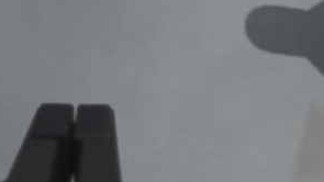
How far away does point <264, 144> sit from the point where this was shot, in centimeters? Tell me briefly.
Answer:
It's about 19.8 cm away.
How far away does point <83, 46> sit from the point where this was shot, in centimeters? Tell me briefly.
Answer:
Close to 18.8 cm.
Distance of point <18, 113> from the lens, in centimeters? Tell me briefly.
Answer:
Estimated at 19.6 cm.
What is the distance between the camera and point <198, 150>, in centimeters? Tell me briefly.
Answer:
Roughly 19.9 cm.
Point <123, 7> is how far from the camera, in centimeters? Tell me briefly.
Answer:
Roughly 18.4 cm from the viewpoint.
